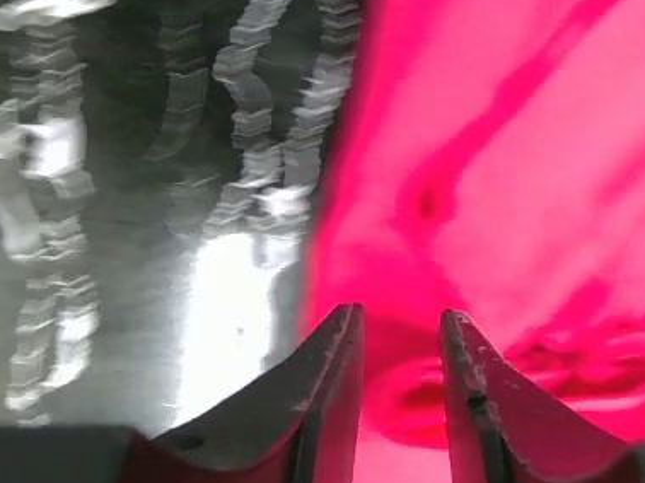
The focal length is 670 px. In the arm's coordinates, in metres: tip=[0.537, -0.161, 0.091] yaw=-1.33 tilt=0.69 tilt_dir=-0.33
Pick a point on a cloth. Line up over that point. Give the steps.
Cloth: pixel (621, 16)
Where the gripper would land: (310, 235)
Offset right in the image ≈ 0.108 m
Offset up in the image ≈ 0.069 m
Image right, in the arm's axes = (cos(yaw), sin(yaw)) = (cos(-1.33), sin(-1.33)) = (0.238, -0.971)
Image up, in the arm's axes = (-sin(yaw), cos(yaw)) = (0.971, 0.238)
Move = offset right × image right + offset up × image up = 0.108 × (0.238, -0.971) + 0.069 × (0.971, 0.238) = (0.093, -0.088) m
New position = tip + move = (0.537, -0.161) + (0.093, -0.088) = (0.630, -0.249) m
Distance to move = √(0.093² + (-0.088)²) = 0.128 m
Lined up before the move (within 0.02 m)? 0.128 ≥ 0.02, so no
